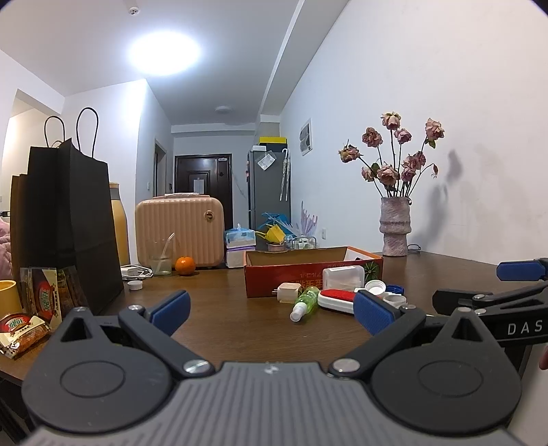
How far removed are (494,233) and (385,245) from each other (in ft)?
1.533

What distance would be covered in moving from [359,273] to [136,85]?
11.559 ft

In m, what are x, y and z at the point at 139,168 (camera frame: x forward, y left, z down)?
(2.844, 1.700, -0.756)

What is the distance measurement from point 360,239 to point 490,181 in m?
1.076

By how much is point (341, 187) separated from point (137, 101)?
272.4 cm

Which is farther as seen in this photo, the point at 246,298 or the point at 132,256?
the point at 132,256

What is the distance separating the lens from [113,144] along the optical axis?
261.8 cm

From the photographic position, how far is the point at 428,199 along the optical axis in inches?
39.91

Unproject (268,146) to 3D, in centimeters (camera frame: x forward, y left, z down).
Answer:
(358.1, 8.9, -119.1)

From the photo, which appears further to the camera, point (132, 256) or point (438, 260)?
point (132, 256)

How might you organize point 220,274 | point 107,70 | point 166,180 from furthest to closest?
point 166,180
point 107,70
point 220,274

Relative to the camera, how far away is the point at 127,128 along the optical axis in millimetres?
2650

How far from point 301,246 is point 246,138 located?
11.434ft

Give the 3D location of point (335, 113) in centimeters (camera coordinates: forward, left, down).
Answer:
(194.7, -50.6, -96.2)

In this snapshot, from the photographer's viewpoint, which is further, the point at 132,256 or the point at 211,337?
the point at 132,256

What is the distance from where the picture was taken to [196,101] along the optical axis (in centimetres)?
360.6

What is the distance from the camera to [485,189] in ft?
2.257

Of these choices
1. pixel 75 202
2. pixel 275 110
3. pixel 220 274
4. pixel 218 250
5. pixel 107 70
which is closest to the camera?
pixel 75 202

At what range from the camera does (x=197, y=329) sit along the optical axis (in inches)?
15.10

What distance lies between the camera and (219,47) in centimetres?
225.0

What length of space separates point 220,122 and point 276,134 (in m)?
1.314

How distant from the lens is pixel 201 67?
2620 millimetres

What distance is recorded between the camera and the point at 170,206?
79.4 centimetres
